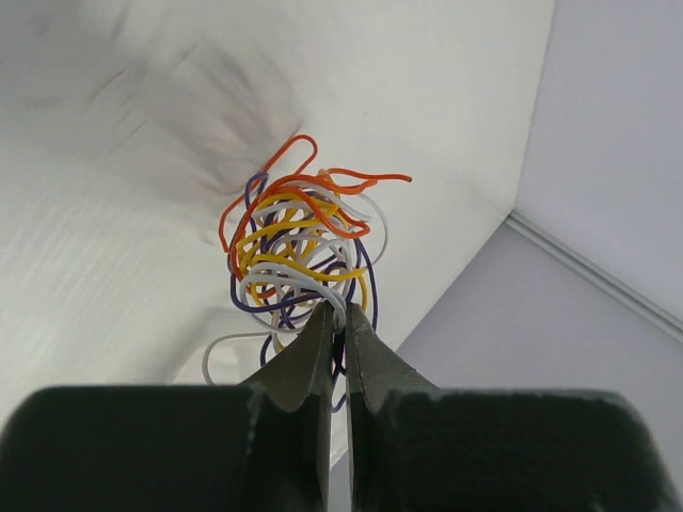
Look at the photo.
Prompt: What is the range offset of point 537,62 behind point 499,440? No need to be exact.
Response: 339 millimetres

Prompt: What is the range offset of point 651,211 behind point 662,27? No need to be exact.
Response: 204 millimetres

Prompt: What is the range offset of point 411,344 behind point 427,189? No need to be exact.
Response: 571 millimetres

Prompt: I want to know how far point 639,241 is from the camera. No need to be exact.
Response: 563 millimetres

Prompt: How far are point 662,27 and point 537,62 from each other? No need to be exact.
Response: 108 millimetres

